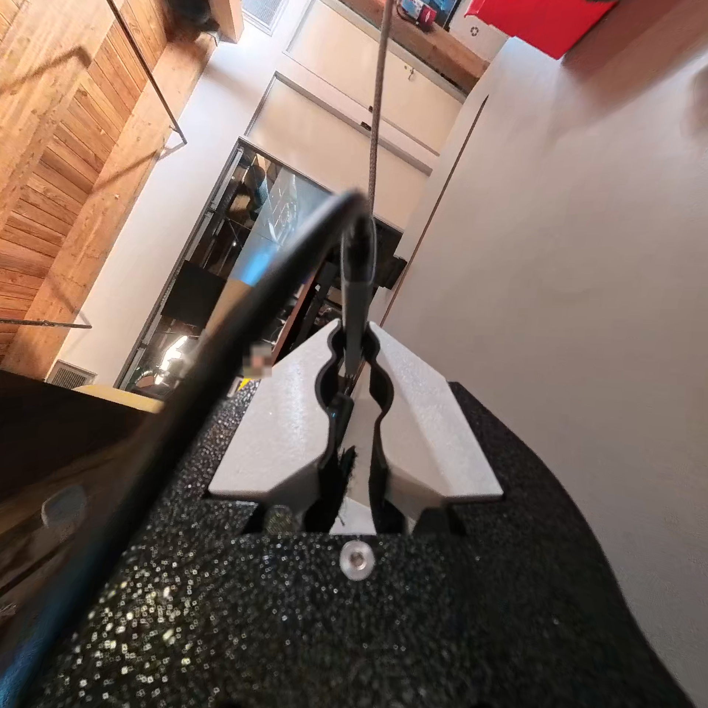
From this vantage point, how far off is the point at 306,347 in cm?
Approximately 11 centimeters.

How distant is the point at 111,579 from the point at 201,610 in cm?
Approximately 2 centimeters.

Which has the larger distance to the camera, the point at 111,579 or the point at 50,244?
The point at 50,244.

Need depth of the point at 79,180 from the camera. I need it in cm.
Approximately 306 centimeters.

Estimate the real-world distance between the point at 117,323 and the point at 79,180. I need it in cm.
Approximately 148 centimeters.

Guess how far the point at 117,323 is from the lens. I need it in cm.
Approximately 342 centimeters.

